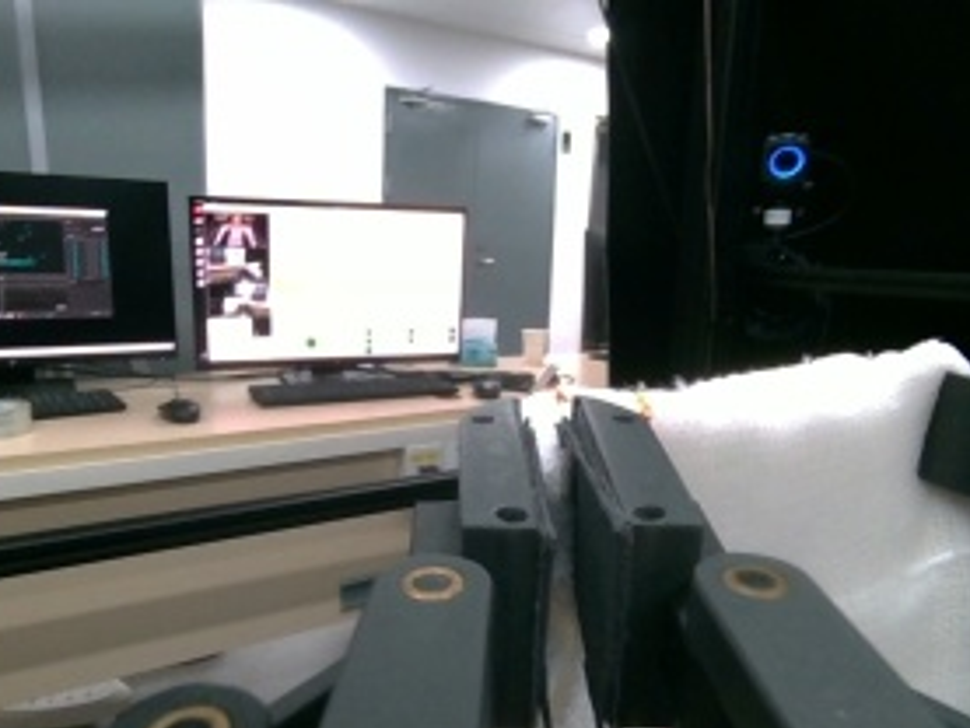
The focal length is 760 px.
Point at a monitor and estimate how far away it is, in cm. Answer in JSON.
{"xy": [327, 278], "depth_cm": 165.7}
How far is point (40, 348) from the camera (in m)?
1.462
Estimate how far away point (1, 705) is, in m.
1.206
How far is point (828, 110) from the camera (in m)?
1.250
